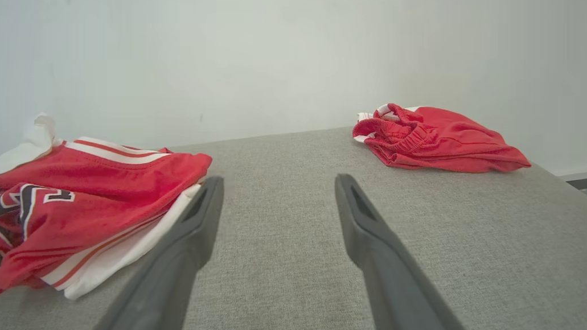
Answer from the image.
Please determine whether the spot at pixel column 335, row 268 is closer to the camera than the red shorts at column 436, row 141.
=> yes
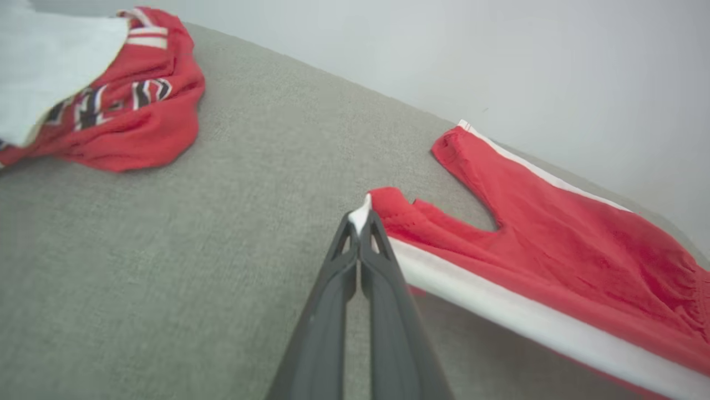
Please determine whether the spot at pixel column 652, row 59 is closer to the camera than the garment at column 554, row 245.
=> no
